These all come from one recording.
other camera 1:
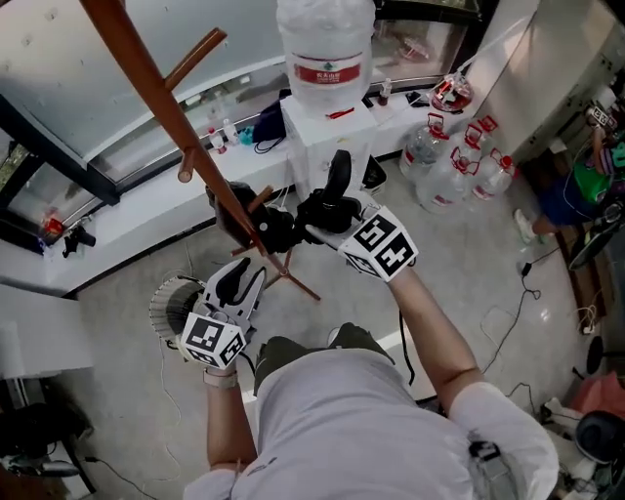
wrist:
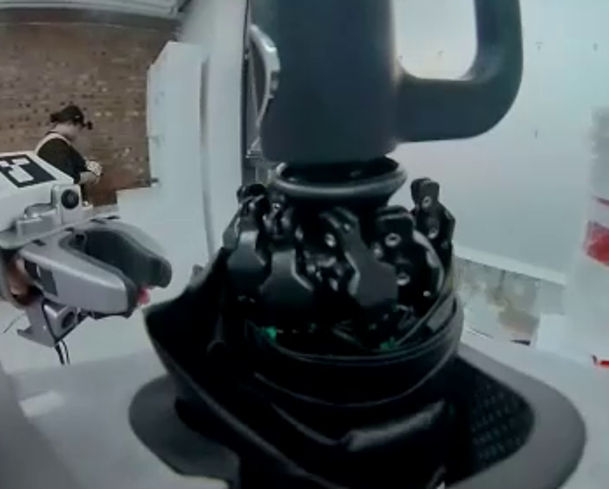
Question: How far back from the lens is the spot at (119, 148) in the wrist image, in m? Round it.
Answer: 2.3 m

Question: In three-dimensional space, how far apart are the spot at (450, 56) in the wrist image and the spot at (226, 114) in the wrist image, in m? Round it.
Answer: 1.6 m

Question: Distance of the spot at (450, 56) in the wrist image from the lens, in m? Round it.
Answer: 0.8 m

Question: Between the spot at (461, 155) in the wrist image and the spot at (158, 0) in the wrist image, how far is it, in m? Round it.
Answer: 2.8 m

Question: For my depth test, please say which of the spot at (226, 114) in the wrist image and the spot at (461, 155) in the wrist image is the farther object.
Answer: the spot at (226, 114) in the wrist image

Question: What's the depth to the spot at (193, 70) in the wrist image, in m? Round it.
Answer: 1.6 m

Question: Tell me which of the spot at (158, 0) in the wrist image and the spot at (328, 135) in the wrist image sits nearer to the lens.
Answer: the spot at (328, 135) in the wrist image

